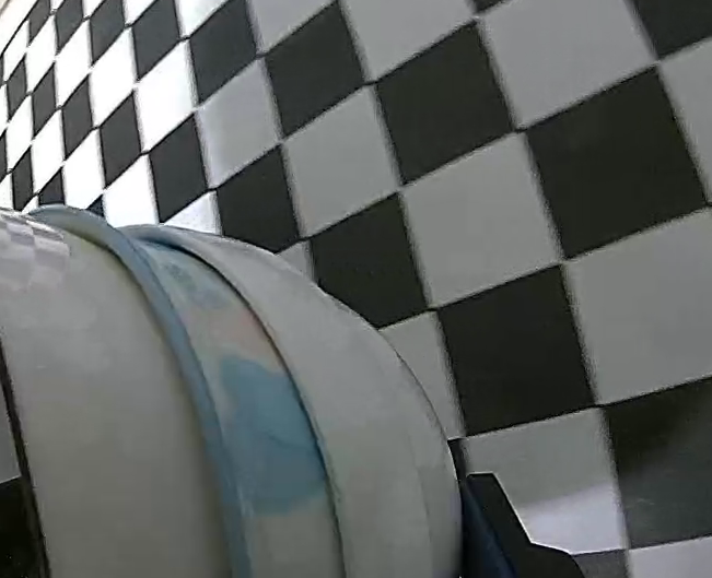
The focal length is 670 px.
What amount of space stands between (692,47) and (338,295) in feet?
0.45

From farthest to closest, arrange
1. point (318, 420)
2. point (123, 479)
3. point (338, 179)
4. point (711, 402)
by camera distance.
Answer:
point (338, 179) > point (711, 402) > point (318, 420) > point (123, 479)

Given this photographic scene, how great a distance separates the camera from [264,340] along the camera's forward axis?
0.09 m

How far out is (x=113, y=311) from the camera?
77mm

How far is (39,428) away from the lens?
0.06 metres

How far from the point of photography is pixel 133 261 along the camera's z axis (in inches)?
3.32

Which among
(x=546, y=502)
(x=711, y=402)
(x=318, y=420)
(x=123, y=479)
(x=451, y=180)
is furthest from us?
(x=451, y=180)

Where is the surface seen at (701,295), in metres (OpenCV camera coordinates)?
(0.085, 0.001, 0.150)

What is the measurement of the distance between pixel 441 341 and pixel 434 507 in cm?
10.0

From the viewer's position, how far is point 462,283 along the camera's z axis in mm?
196

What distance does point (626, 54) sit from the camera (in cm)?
16.1

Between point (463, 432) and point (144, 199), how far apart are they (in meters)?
0.19

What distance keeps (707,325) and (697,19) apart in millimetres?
77

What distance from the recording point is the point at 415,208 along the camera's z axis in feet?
0.68

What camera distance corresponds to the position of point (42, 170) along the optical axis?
0.39 m

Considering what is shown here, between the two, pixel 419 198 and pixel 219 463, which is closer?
pixel 219 463

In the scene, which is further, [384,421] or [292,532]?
[384,421]

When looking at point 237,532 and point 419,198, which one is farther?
point 419,198

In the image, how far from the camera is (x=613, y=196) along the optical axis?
165mm

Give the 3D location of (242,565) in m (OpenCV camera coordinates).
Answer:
(-0.013, 0.031, 0.071)

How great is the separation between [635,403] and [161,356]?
0.13m

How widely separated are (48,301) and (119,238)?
0.02 m

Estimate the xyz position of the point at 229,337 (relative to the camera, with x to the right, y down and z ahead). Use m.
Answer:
(-0.016, 0.006, 0.086)
